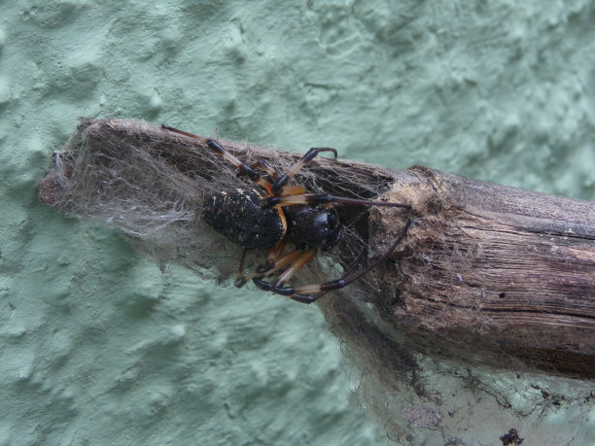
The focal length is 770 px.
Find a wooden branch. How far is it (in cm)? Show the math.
Location: (443, 259)
Edges: (82, 123), (591, 310)
Apparent size = √((591 - 82)² + (310 - 123)²) = 542 px
Real size ≈ 8.7 cm
Distance = focal length × real size / apparent size = 770 × 8.7 / 542 = 12.4 cm
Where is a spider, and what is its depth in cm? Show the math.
Location: (284, 223)
Edges: (161, 126), (364, 274)
Apparent size = √((364 - 161)² + (274 - 126)²) = 251 px
Real size ≈ 4.6 cm
Distance = focal length × real size / apparent size = 770 × 4.6 / 251 = 14.1 cm
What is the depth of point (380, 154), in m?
0.181
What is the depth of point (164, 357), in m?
0.161
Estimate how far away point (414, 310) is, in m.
0.120
